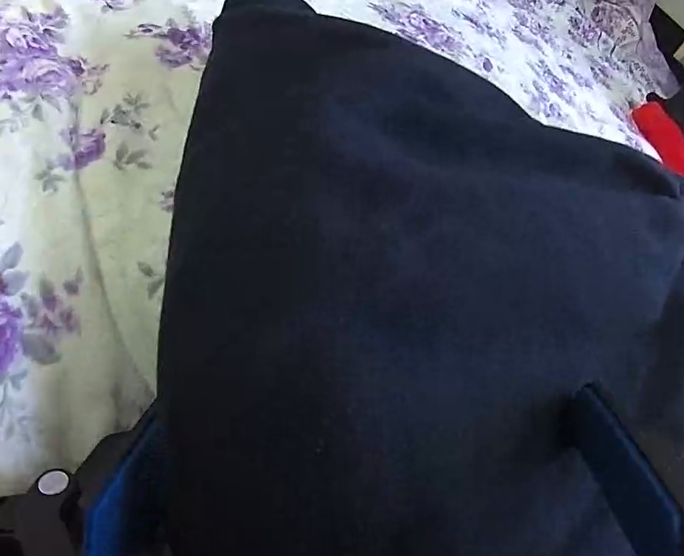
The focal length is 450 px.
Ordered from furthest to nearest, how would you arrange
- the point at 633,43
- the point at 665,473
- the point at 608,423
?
the point at 633,43 > the point at 608,423 > the point at 665,473

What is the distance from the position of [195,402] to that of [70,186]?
0.248 ft

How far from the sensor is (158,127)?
14.0 cm

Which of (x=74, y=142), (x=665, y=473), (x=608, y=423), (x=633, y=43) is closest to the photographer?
(x=665, y=473)

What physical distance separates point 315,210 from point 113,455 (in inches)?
2.65

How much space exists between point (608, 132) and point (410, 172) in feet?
1.178

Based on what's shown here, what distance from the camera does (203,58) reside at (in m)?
0.166

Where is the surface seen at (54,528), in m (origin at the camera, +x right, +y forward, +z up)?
(-0.049, 0.056, -0.042)

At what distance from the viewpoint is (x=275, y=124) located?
10.4cm

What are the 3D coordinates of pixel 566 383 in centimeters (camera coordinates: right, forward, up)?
(5.8, 10.6, -2.8)

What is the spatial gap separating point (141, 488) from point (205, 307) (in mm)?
40

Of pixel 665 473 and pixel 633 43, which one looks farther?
pixel 633 43

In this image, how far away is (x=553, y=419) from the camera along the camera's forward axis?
4.01 inches

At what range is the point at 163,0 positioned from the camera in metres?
0.177

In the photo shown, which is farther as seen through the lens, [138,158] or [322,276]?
[138,158]

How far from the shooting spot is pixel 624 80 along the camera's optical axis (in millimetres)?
561

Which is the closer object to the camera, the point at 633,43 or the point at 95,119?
the point at 95,119

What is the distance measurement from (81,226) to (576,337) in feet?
0.455

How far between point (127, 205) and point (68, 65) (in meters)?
0.072

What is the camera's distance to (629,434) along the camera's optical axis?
0.076 m

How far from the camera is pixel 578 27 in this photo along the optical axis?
61.2cm

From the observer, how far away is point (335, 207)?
0.100 metres

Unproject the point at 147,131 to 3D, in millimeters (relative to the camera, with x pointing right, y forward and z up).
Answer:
(-66, 136, 48)
